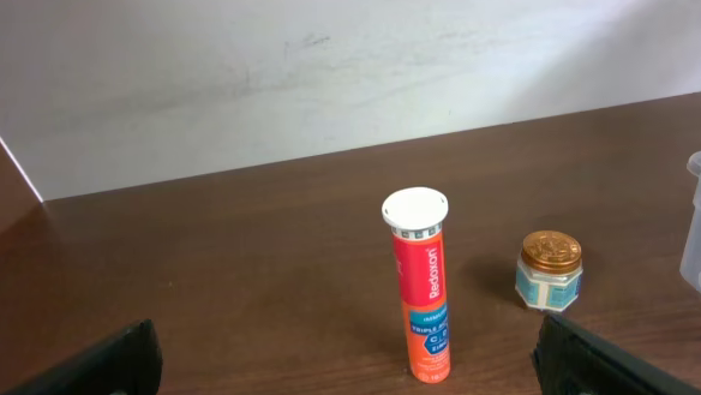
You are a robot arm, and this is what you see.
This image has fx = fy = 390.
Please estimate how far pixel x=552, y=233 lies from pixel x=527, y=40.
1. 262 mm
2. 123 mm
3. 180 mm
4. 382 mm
4. 382 mm
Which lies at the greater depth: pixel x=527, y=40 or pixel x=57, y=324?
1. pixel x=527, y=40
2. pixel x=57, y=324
1. pixel x=527, y=40
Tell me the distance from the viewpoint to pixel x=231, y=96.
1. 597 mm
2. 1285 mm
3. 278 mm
1. 597 mm
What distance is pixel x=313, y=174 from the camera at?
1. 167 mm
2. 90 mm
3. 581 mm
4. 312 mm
3. 581 mm
